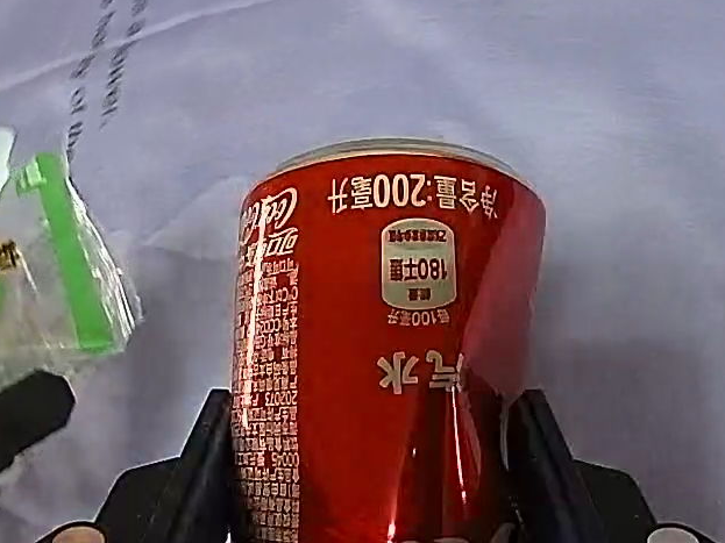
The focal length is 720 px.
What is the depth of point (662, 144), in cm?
20.1
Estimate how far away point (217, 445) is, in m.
0.103
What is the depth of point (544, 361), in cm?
19.8
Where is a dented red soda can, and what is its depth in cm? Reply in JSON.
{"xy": [389, 449], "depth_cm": 9.4}
